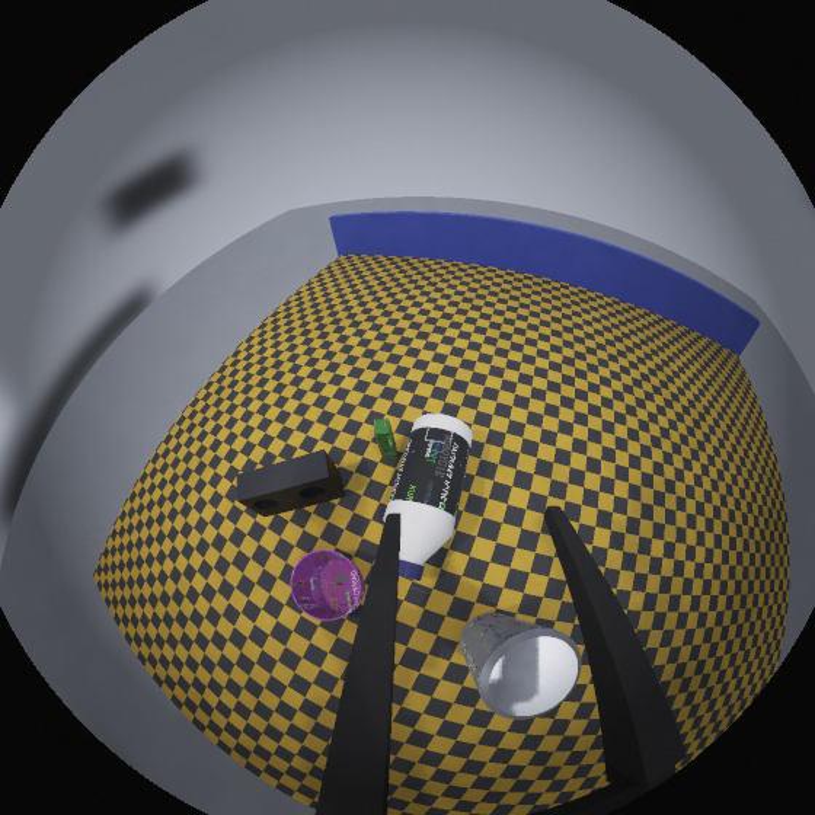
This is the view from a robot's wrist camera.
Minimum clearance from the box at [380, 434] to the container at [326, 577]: 11.2 cm
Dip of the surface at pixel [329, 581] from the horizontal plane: 0°
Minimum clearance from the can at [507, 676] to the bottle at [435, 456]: 5.8 cm
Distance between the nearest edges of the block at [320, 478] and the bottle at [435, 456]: 5.5 cm
